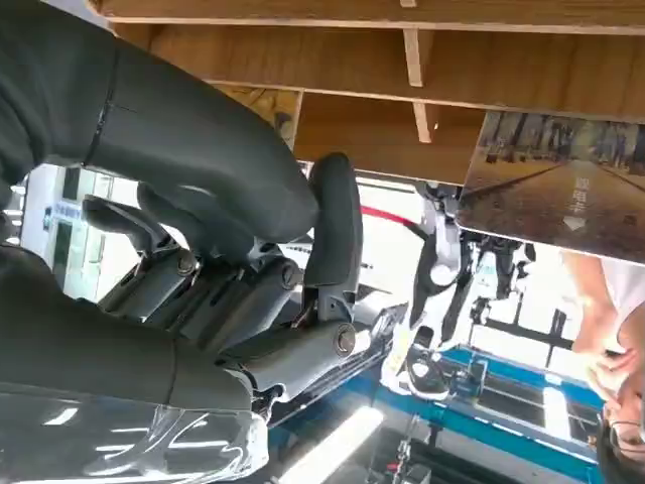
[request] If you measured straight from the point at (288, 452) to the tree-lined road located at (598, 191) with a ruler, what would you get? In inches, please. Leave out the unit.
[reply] 157.0
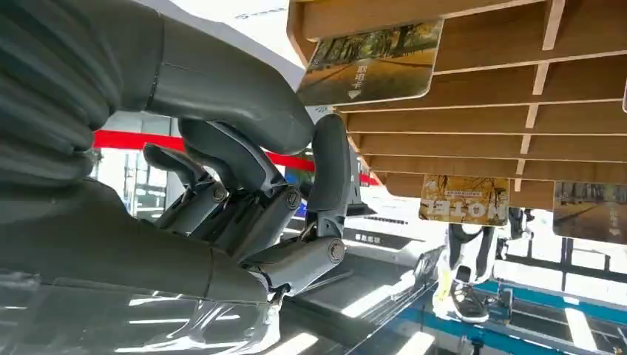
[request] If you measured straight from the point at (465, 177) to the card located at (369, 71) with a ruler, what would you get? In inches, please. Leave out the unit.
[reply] 5.7
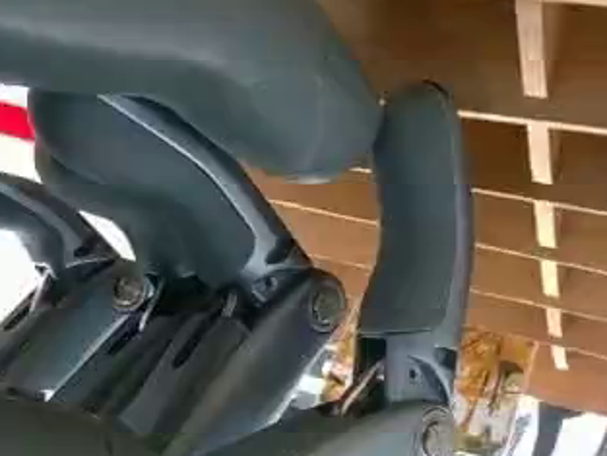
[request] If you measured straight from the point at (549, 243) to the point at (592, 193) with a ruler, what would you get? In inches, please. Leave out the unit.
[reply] 1.0
